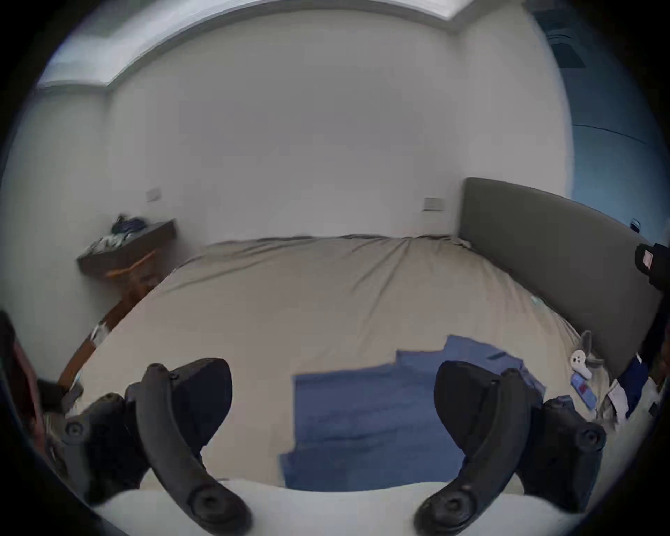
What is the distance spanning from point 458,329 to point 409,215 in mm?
1000

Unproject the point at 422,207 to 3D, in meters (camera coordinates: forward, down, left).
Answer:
(1.311, -0.445, -0.632)

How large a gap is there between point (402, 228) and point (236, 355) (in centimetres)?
130.4

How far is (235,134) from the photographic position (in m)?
1.001

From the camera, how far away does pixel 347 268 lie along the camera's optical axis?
92.5 centimetres

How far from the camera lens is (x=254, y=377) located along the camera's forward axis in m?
0.421

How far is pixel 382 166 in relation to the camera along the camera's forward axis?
3.845ft

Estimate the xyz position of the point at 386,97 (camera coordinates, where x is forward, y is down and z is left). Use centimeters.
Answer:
(94.5, -111.2, -32.9)

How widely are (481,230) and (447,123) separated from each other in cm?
80.2

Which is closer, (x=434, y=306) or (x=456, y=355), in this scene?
(x=456, y=355)

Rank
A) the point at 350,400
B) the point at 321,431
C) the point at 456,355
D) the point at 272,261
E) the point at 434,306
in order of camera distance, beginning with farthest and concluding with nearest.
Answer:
the point at 272,261 → the point at 434,306 → the point at 456,355 → the point at 350,400 → the point at 321,431

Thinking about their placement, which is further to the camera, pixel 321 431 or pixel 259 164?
pixel 259 164

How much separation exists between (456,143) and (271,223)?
4.826 ft

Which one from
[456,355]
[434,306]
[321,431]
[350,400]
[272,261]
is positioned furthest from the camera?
[272,261]

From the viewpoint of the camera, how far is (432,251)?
107.8 centimetres

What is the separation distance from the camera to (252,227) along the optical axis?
1.314 m

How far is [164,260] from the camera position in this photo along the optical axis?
135.6cm

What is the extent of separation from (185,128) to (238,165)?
1.866ft

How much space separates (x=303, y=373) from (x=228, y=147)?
137.3 cm

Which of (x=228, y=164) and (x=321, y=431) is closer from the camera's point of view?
(x=321, y=431)

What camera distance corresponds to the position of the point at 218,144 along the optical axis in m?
1.017

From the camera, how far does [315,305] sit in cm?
68.7

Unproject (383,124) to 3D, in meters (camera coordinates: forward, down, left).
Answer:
(1.036, -0.933, -0.309)
